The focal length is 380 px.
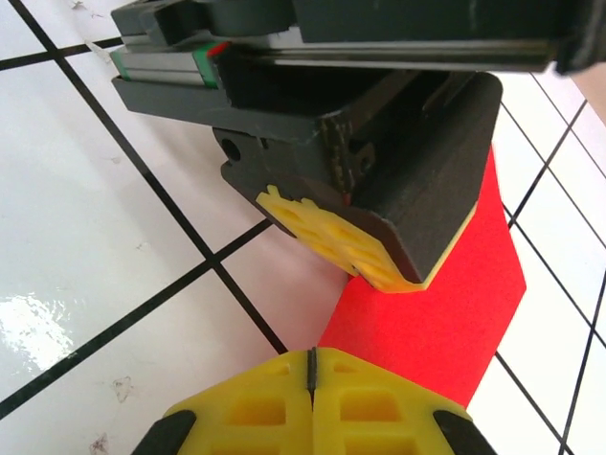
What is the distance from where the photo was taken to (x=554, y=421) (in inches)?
8.42

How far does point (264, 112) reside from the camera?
65 millimetres

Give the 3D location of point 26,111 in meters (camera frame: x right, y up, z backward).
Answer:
(-0.097, 0.041, -0.132)

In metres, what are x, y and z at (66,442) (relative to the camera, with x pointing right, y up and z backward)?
(-0.067, -0.061, -0.106)

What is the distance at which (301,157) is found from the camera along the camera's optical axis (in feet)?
0.220

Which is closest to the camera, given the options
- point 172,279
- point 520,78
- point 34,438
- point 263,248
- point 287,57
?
point 287,57

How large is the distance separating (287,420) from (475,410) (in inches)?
6.52

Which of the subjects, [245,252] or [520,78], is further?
[520,78]

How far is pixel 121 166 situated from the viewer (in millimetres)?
142

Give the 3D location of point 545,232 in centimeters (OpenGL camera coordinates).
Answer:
(18.5, -0.4, -28.6)

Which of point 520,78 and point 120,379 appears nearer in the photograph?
point 120,379

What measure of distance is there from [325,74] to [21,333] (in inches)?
4.42

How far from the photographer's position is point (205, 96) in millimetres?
73

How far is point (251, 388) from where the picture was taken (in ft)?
0.234

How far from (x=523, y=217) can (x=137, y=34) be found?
278 mm

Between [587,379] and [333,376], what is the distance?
258 mm

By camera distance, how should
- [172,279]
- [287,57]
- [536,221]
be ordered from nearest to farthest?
[287,57], [172,279], [536,221]

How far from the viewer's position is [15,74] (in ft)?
0.444

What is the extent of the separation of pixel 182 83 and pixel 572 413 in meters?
0.278

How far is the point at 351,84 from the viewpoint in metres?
0.066

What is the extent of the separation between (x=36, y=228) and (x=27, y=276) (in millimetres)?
16

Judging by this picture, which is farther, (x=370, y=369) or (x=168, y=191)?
(x=168, y=191)

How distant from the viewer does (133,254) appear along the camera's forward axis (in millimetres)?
133
